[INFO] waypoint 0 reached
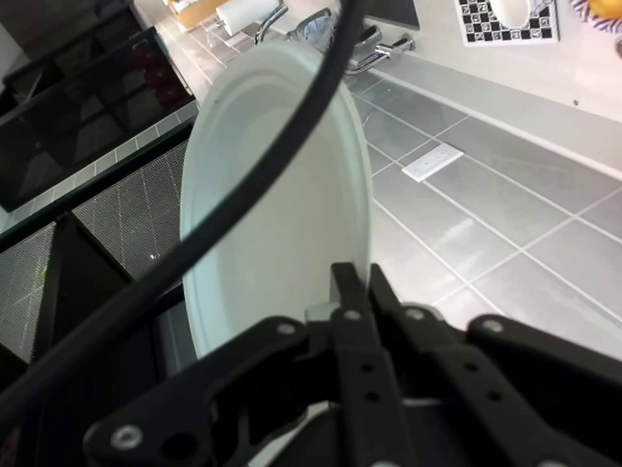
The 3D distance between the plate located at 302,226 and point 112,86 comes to 7.1ft.
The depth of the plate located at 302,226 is 0.7ft.
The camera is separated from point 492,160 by 3.2ft.
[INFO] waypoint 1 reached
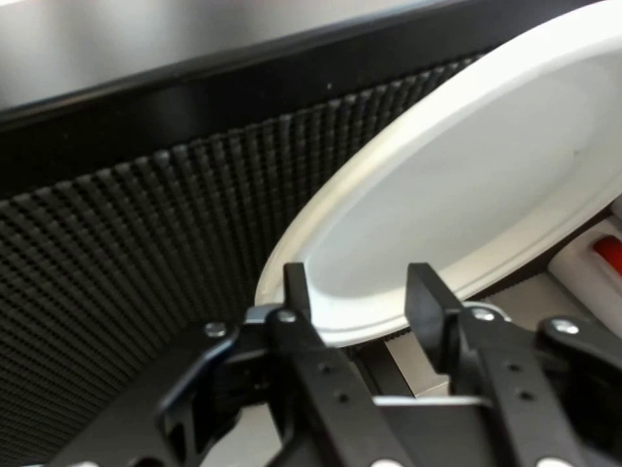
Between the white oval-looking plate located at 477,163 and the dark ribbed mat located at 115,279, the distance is 0.5ft.
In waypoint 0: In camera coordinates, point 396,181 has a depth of 3.5ft.
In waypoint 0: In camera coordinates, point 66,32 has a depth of 12.7ft.
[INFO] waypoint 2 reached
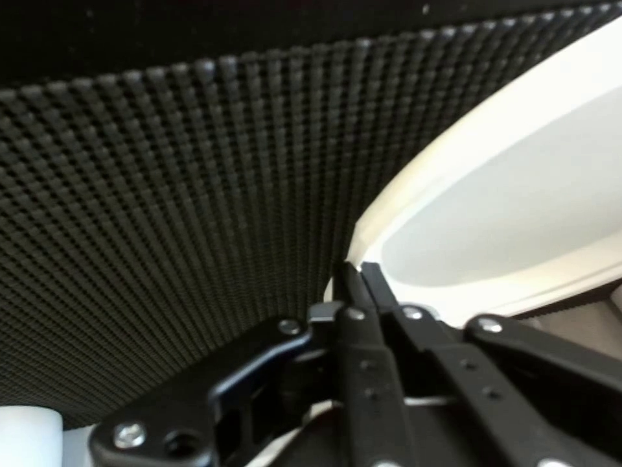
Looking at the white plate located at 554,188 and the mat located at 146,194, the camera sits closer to the mat.
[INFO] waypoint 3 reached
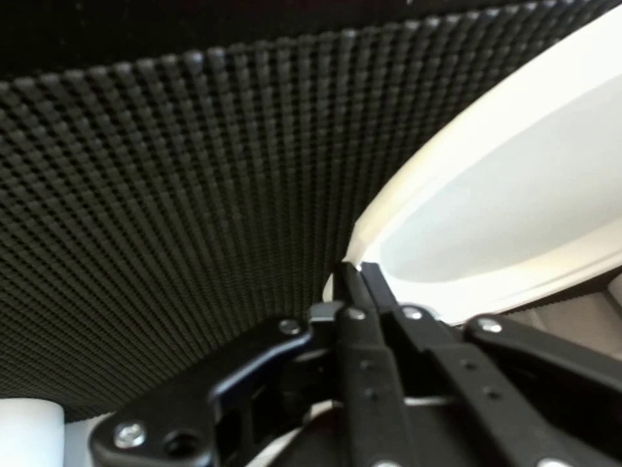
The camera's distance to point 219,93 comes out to 0.4ft.
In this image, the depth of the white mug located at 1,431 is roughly 0.9ft.
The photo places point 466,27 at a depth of 0.4ft.
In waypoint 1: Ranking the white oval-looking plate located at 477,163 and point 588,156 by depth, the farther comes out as point 588,156.
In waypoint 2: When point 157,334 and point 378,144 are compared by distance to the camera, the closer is point 378,144.
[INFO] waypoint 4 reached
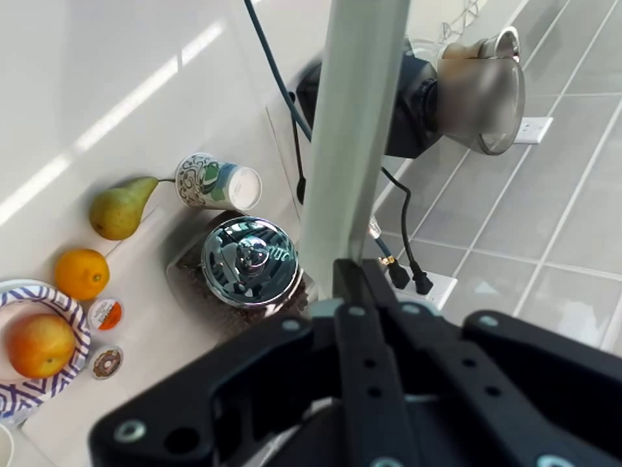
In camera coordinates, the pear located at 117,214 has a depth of 1.9ft.
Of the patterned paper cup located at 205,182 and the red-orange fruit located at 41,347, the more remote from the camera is the patterned paper cup.
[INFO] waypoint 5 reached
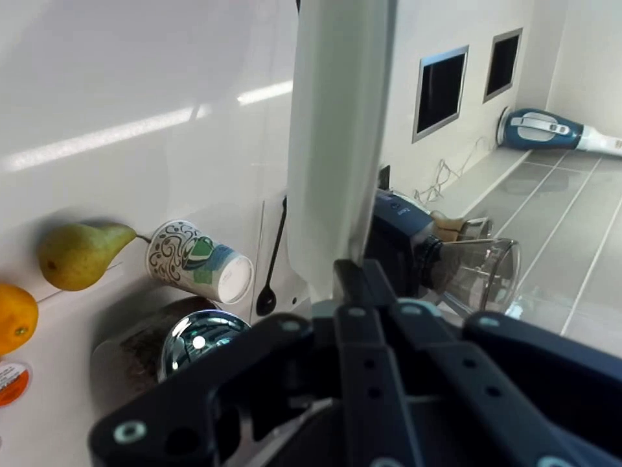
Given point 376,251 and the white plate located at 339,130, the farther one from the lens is point 376,251.
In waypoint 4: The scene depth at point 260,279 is 2.0ft.
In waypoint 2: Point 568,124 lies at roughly 0.5ft from the camera.
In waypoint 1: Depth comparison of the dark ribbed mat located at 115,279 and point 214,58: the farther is the dark ribbed mat located at 115,279.
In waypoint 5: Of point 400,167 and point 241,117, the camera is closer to point 241,117.
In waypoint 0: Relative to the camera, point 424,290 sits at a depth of 2.7ft.
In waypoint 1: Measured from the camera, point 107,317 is 0.6ft away.
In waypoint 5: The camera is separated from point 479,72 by 4.6ft.
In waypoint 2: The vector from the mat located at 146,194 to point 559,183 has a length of 0.5ft.
